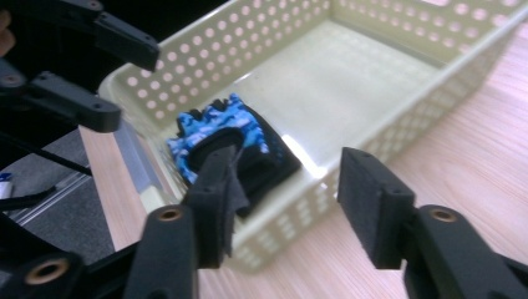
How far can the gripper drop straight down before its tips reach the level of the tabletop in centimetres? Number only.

11.4

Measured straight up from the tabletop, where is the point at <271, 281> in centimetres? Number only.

0.0

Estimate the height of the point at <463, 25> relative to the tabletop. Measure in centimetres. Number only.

3.7

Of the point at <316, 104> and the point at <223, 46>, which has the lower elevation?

point at <316, 104>

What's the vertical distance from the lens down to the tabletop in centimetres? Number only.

21.0

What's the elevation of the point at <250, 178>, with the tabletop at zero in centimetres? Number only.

1.7

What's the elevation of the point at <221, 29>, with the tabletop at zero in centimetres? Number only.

6.2

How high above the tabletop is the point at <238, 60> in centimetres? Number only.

2.1

